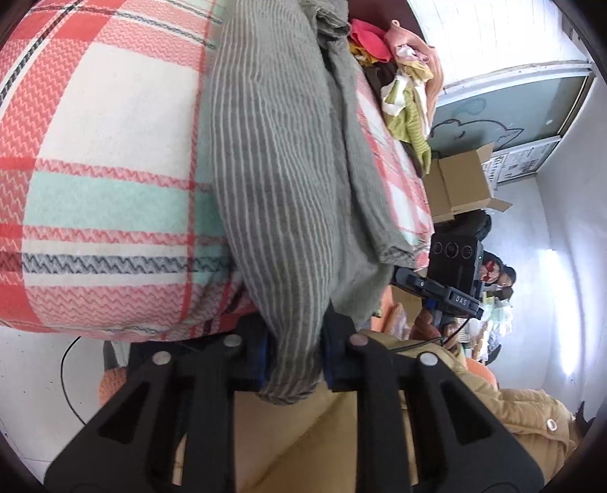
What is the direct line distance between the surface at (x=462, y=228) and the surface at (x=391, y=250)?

As the crow flies, the surface at (x=462, y=228) to the surface at (x=391, y=250) is 198.4 centimeters.

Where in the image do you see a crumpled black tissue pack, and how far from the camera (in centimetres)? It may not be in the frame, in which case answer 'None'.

None

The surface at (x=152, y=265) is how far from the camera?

Measured from the camera, the surface at (x=152, y=265) is 8.3 centimeters away.

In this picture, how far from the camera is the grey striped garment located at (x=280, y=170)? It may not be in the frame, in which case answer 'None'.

The grey striped garment located at (x=280, y=170) sits 9.4 centimeters from the camera.

